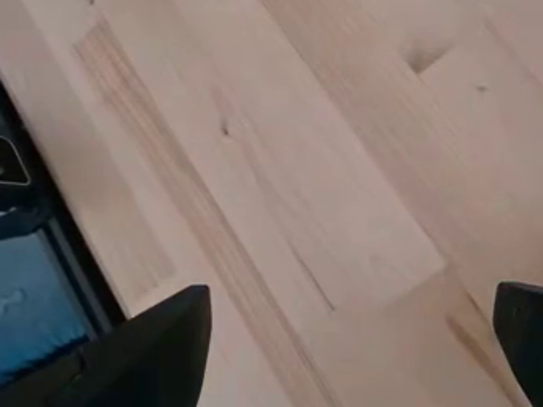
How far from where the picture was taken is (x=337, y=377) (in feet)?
0.953

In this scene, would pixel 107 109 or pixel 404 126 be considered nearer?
pixel 404 126

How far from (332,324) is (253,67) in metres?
0.164

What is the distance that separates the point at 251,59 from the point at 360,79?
0.071 metres

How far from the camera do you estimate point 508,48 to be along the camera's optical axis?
273 mm

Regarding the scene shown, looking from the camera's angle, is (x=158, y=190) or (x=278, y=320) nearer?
(x=278, y=320)

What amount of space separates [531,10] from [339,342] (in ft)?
0.689

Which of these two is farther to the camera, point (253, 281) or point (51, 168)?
point (51, 168)

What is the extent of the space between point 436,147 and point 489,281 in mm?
78

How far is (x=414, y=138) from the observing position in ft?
0.943

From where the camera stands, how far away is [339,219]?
299 millimetres

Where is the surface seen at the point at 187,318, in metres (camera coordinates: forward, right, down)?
(0.092, -0.015, 0.020)

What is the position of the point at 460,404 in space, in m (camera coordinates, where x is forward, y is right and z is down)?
(0.265, 0.101, 0.107)

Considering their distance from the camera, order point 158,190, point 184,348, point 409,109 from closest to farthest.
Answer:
point 184,348 < point 409,109 < point 158,190

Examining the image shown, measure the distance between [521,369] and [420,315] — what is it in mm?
190

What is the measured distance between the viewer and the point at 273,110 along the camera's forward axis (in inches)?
12.62

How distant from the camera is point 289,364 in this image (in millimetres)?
302

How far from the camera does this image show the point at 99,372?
6.9 cm

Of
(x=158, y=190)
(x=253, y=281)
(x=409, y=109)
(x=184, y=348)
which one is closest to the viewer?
(x=184, y=348)

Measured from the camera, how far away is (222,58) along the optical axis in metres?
0.337

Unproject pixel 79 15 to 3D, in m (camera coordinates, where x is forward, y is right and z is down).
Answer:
(0.383, -0.136, -0.133)

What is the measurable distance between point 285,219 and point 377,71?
0.102m

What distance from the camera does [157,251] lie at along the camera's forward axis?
34.2cm
